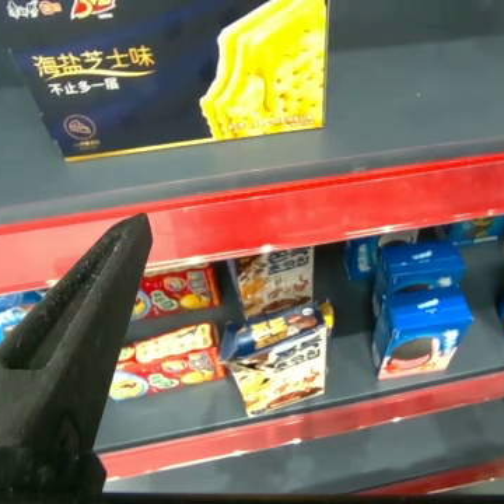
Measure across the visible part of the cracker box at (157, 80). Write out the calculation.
Actual span ≈ 16.0 cm
Endpoints: (25, 80), (325, 80)
Apparent span = 325 - 25 = 300 px
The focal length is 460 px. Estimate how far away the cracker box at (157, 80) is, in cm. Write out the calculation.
Depth = focal length × actual span / apparent span = 460 × 16.0 / 300 = 24.5 cm
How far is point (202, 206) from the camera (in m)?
0.262
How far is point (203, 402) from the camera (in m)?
0.580
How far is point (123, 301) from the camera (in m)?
0.106
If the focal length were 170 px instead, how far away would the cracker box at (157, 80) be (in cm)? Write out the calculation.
Depth = focal length × actual span / apparent span = 170 × 16.0 / 300 = 9.1 cm
